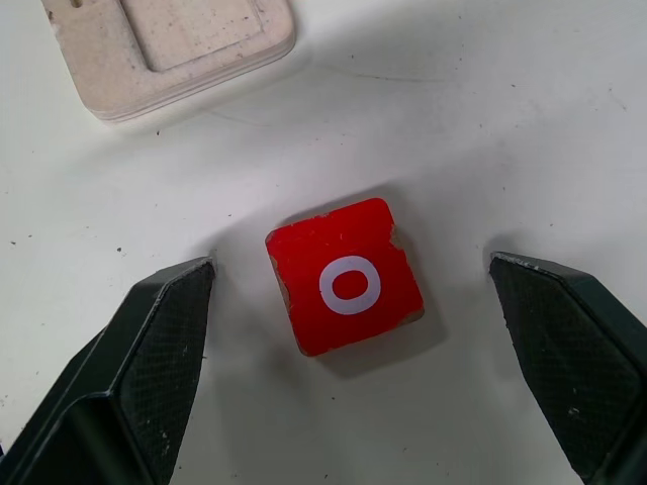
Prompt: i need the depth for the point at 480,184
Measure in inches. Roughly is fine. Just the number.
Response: 4

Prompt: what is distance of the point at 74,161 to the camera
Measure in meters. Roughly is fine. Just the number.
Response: 0.11

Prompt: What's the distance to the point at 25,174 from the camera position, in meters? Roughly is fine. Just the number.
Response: 0.11

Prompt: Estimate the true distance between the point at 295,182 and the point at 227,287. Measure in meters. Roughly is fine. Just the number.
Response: 0.03

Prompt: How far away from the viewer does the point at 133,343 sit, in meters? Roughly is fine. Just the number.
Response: 0.06

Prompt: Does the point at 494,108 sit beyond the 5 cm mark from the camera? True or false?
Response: True.

